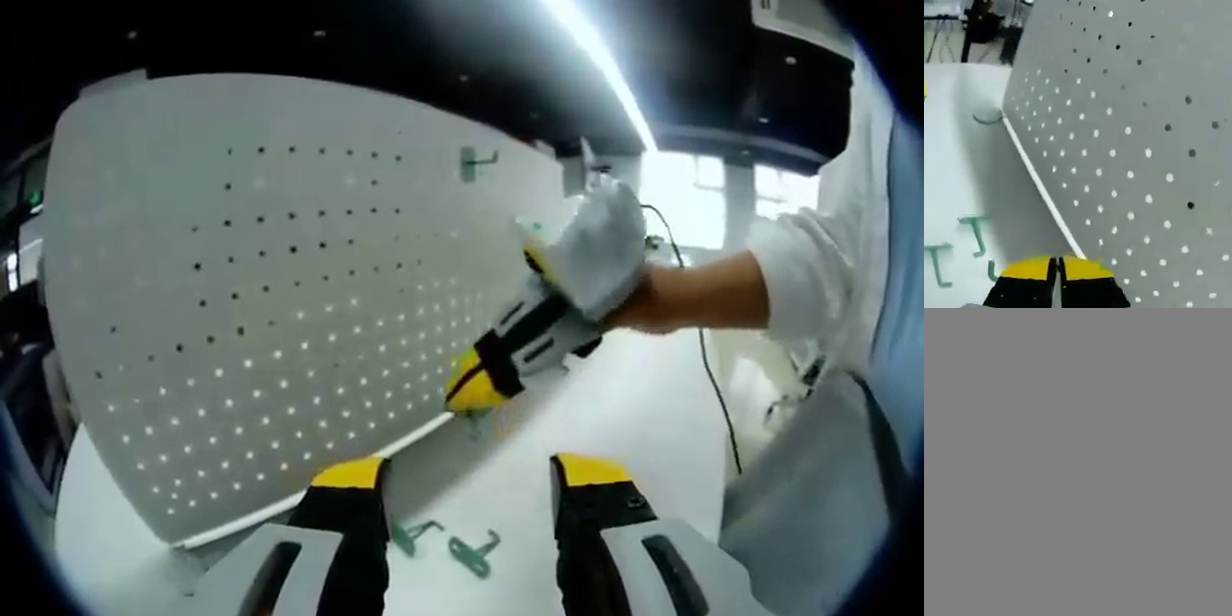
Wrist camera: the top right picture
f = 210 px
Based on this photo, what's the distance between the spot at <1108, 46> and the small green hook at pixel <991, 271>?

9.7 inches.

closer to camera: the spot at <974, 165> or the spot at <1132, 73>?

The spot at <1132, 73>.

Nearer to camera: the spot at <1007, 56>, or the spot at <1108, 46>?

The spot at <1108, 46>.

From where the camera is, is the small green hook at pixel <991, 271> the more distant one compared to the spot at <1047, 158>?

No.

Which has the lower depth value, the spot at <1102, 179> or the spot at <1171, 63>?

The spot at <1171, 63>.

